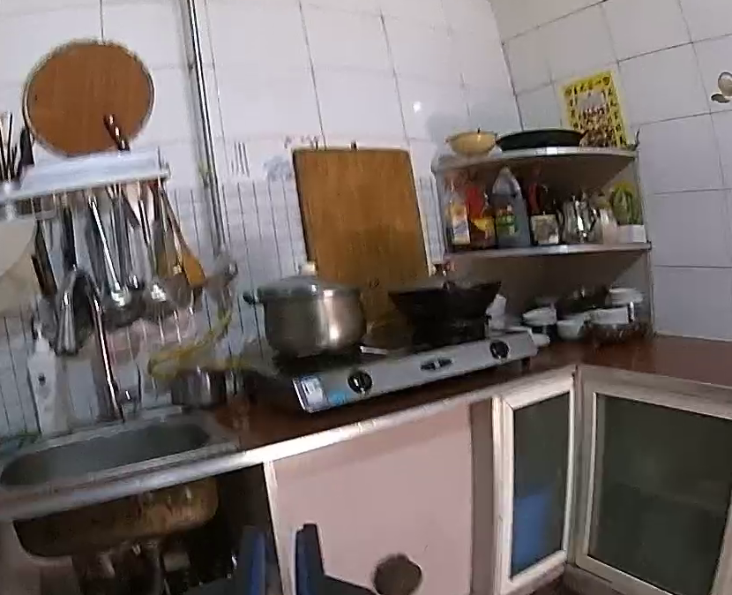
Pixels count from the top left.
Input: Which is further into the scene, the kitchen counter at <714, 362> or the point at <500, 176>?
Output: Probably the point at <500, 176>.
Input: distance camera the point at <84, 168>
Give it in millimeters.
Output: Estimated at 1273mm.
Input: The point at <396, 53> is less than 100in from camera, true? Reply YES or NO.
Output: YES.
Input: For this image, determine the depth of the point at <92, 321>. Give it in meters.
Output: 1.232m, roughly.
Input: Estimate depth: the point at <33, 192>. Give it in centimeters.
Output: The point at <33, 192> sits about 117.1cm away.
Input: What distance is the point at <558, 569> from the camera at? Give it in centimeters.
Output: That's 143.6cm.
